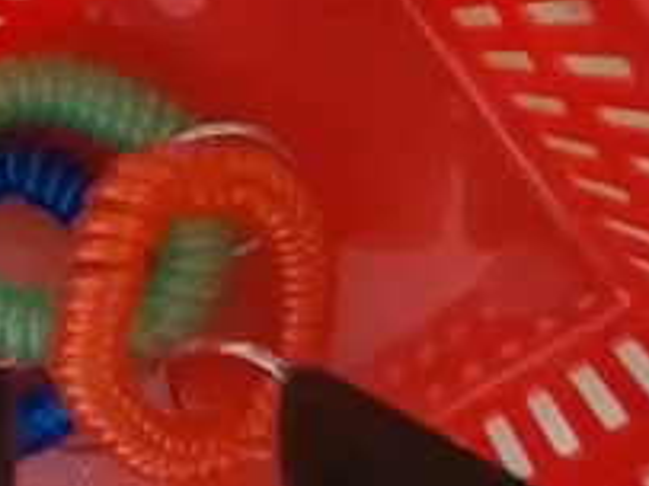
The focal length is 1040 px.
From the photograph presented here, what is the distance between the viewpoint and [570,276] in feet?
0.54

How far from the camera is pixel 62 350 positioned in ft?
0.43

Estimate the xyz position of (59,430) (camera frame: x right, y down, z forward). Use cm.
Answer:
(-4.0, 2.9, 15.6)

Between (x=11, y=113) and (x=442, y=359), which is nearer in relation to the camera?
(x=11, y=113)

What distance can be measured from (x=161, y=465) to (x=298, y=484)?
48 millimetres

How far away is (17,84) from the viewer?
140mm

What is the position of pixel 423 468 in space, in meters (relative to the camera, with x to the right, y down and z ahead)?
(0.007, 0.018, 0.085)

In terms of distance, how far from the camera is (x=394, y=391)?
168mm

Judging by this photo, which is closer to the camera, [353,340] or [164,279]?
[164,279]

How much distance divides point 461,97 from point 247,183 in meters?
0.04

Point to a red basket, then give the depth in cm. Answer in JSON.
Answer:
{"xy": [548, 20], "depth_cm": 12.0}

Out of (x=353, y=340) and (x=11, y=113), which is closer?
(x=11, y=113)

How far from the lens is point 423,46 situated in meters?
0.15

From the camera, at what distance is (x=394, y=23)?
0.500 ft

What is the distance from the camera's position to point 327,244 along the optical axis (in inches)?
5.82

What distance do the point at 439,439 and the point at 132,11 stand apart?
0.276 feet

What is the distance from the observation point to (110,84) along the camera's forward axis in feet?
0.47

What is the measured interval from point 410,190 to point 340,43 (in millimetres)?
24
